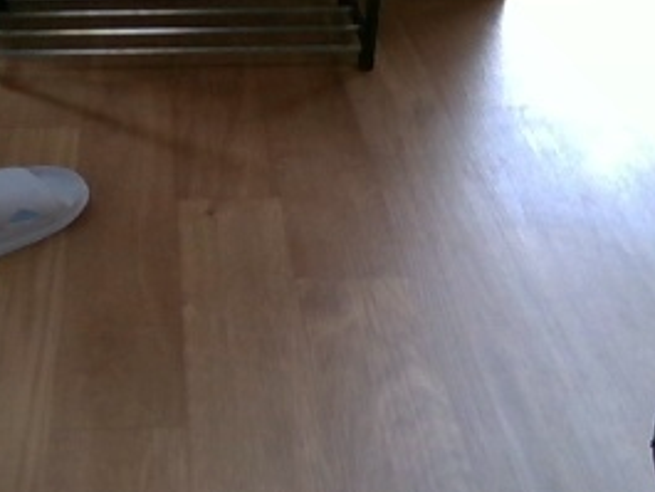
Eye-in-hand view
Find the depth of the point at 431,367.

Roughly 87.3cm.

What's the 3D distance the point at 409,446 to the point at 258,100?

~56.6cm

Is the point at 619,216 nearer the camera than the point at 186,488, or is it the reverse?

The point at 186,488, I think.

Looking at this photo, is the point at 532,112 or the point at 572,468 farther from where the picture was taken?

Farther: the point at 532,112

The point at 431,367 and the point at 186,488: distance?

That's roughly 24.5cm.

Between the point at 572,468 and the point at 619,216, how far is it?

36.7cm

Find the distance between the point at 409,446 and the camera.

The depth is 79.9cm.

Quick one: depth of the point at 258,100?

The point at 258,100 sits about 122.8cm away.

